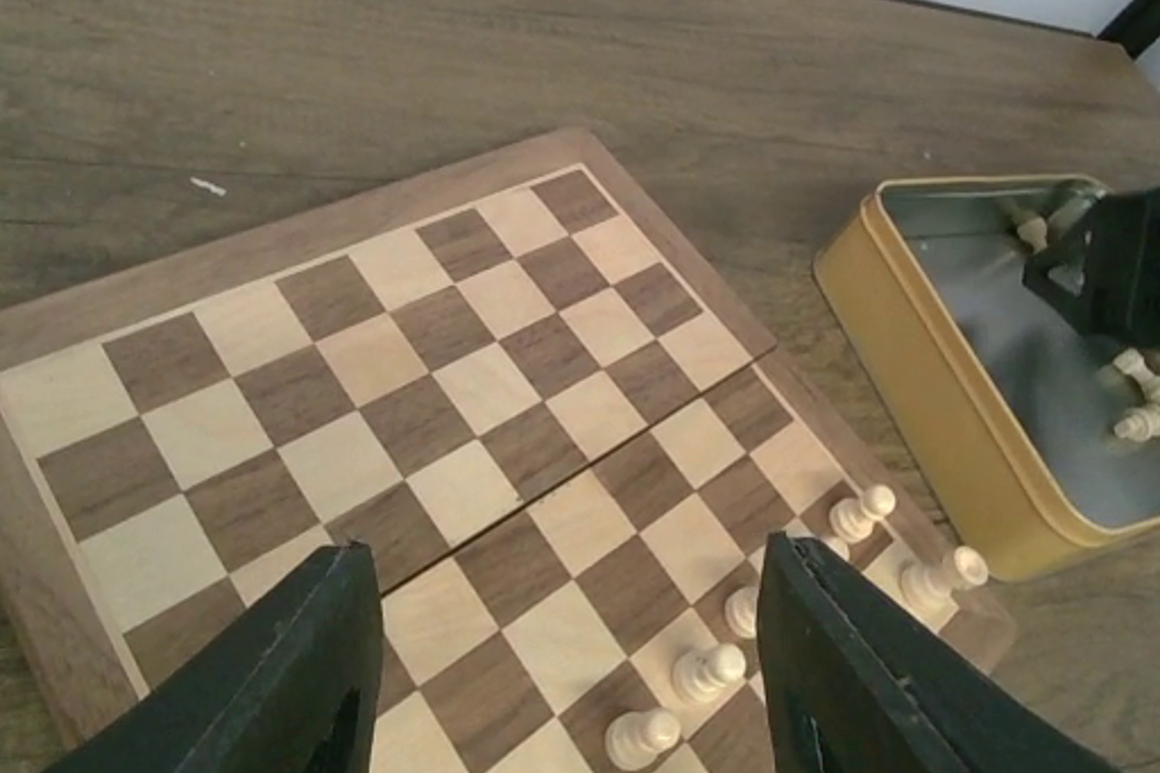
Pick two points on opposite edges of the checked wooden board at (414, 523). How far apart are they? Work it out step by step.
Actual span: about 28.8 cm
Edges: (26, 650), (813, 394)
Span in pixels = sqrt((813 - 26)^2 + (650 - 394)^2) = 828 px
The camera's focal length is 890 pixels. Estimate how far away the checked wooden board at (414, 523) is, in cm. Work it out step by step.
Depth = focal length * actual span / span in pixels = 890 * 28.8 / 828 = 31.0 cm
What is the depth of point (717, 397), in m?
0.358
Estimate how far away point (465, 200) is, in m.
0.380
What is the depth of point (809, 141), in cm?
52.9
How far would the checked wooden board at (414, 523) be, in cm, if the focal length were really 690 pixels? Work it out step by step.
Depth = focal length * actual span / span in pixels = 690 * 28.8 / 828 = 24.0 cm
